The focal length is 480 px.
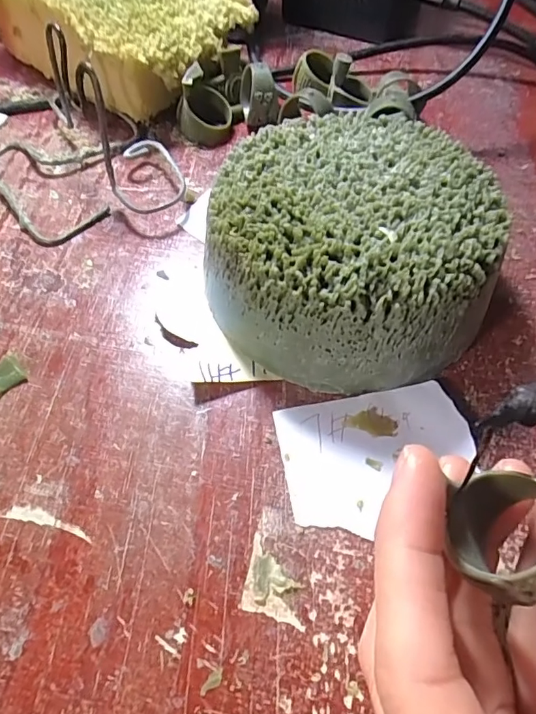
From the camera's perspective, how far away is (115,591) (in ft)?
0.447

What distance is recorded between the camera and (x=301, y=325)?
15.2cm

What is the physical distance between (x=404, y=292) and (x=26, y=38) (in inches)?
10.51

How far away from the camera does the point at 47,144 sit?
0.821ft

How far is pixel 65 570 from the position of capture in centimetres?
13.9

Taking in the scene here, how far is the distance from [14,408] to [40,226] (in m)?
0.092

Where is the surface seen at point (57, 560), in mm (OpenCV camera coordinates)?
(-61, 59, 141)

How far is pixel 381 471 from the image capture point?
0.508 ft

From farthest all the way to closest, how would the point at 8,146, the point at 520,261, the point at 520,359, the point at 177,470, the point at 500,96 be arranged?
the point at 500,96
the point at 8,146
the point at 520,261
the point at 520,359
the point at 177,470

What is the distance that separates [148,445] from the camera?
0.160m

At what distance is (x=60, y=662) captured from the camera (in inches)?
5.00

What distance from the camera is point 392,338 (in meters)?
0.151

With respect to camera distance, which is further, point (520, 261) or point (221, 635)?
point (520, 261)

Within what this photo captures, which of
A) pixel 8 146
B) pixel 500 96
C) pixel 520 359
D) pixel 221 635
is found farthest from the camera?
pixel 500 96

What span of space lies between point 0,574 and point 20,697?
0.032 m

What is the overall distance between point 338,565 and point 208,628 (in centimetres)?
4.0

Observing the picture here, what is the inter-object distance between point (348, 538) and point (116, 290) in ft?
0.423

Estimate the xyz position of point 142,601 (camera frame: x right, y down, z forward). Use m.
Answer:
(-0.035, 0.068, 0.135)

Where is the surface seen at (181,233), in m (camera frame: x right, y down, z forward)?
(-0.038, -0.055, 0.215)

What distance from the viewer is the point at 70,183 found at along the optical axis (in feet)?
0.764

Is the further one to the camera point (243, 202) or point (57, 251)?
point (57, 251)

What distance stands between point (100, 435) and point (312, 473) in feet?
0.235
